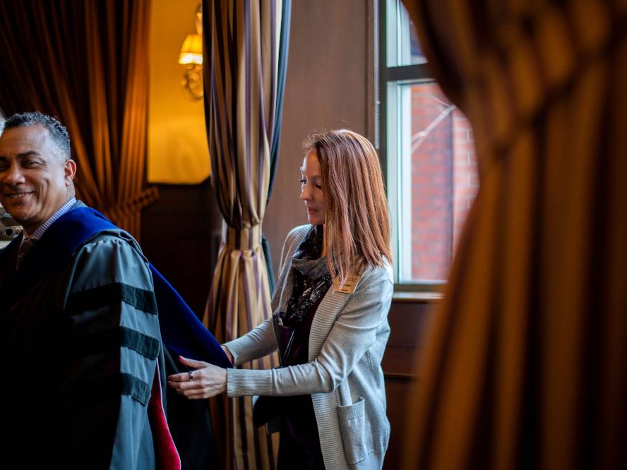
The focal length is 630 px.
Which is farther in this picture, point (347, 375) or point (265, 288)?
point (265, 288)

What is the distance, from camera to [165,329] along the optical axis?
1853 millimetres

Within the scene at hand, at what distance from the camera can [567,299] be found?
670 millimetres

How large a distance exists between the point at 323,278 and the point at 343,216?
0.74ft

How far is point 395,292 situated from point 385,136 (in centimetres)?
85

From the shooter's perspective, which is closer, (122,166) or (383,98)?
(383,98)

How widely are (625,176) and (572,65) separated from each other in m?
0.13

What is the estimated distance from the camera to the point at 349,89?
336cm

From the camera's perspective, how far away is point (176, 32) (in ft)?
13.4

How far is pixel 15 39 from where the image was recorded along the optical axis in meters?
4.17

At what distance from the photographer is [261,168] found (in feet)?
9.66

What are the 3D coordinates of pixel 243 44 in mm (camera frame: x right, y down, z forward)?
(-317, -859, 2854)

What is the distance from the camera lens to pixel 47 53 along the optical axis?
4153 mm

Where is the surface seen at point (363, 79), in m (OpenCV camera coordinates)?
(0.26, -0.83, 3.34)

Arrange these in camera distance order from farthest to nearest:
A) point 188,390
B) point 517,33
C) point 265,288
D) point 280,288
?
1. point 265,288
2. point 280,288
3. point 188,390
4. point 517,33

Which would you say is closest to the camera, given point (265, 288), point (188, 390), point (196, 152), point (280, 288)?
point (188, 390)

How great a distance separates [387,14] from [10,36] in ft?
8.20

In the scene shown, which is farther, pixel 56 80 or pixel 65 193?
pixel 56 80

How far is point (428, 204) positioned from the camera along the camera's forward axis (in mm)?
3479

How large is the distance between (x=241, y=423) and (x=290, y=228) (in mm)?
1113

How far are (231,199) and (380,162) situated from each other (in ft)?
2.93

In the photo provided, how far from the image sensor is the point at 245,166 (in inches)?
115

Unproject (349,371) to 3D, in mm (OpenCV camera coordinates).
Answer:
(104, 391, 1802)
